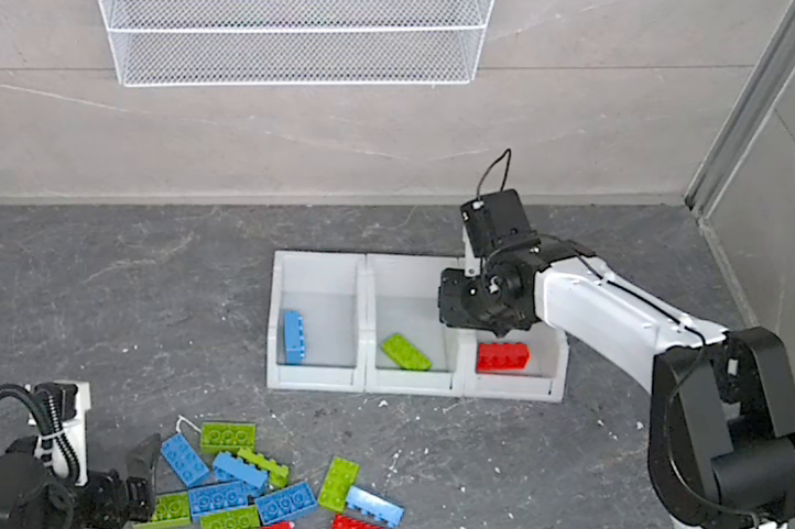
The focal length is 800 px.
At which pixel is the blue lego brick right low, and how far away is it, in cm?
(390, 514), 88.7 cm
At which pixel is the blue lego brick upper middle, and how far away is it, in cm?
(235, 467), 92.1 cm
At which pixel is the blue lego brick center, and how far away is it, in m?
(290, 504), 0.908 m
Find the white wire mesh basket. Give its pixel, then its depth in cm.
(316, 21), 95.8 cm
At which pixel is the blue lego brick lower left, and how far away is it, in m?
(207, 498), 0.907 m
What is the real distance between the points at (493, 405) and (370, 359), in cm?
17.0
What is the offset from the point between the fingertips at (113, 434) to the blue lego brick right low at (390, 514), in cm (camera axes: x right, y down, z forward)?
29.3, 10.0, 6.1
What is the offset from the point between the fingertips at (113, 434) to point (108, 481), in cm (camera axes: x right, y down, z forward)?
1.8, 1.9, -11.0
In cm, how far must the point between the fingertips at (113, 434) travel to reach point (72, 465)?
13.9
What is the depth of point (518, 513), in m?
0.921
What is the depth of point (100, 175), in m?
1.239
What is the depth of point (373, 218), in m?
1.218
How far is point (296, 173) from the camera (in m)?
1.237
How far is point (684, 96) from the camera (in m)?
1.122
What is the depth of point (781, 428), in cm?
56.2
